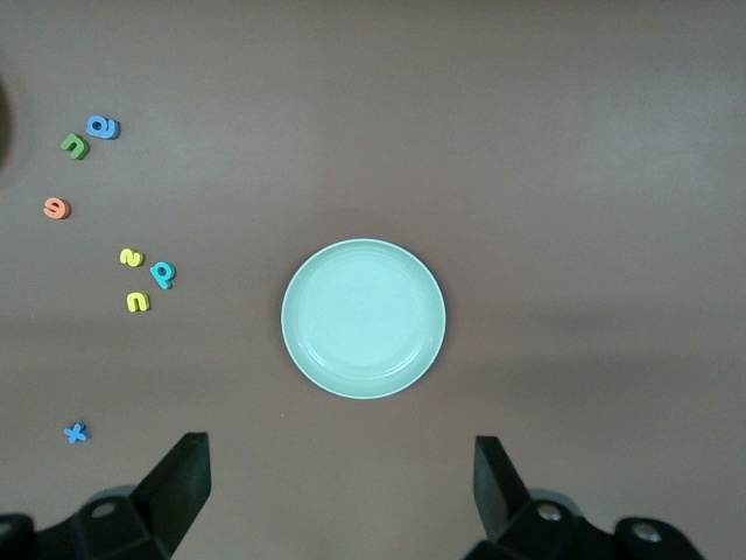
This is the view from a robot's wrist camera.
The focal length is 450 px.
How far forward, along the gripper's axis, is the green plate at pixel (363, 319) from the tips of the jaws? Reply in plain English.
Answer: Around 39.9 cm to go.
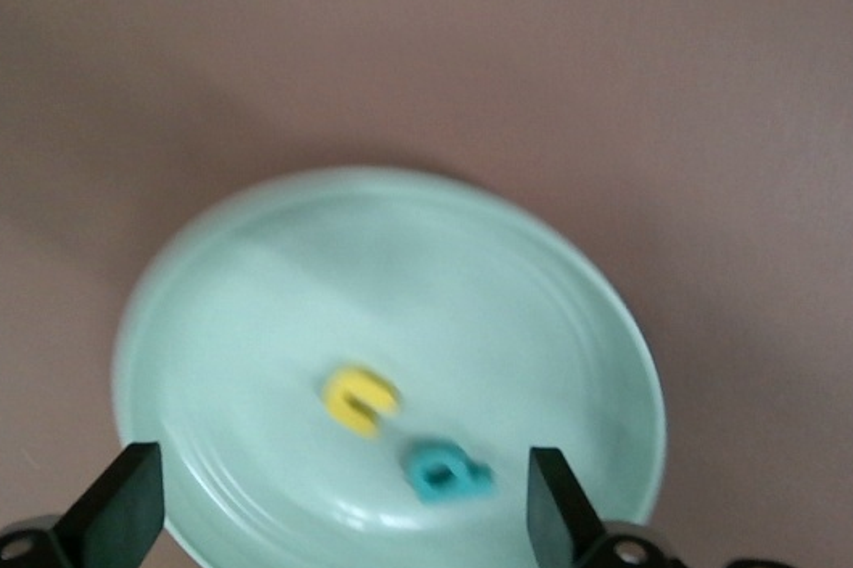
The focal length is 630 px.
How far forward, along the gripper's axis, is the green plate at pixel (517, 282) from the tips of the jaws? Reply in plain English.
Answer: Around 5.8 cm to go.
